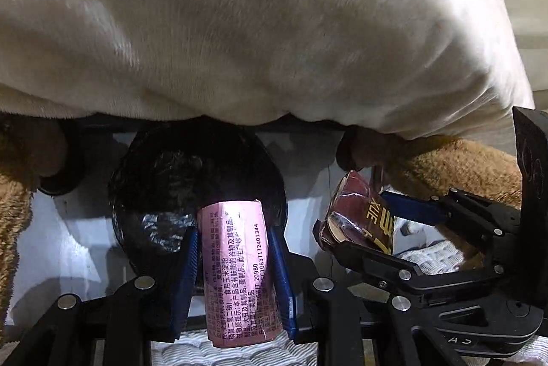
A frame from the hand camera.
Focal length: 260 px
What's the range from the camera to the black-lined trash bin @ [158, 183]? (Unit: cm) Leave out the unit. 42.8
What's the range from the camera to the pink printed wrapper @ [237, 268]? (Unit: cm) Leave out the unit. 9.8
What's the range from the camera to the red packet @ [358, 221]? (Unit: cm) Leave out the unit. 14.7
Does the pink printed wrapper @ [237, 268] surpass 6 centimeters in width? No.
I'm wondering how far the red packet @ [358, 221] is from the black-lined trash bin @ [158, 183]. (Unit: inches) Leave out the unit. 13.7
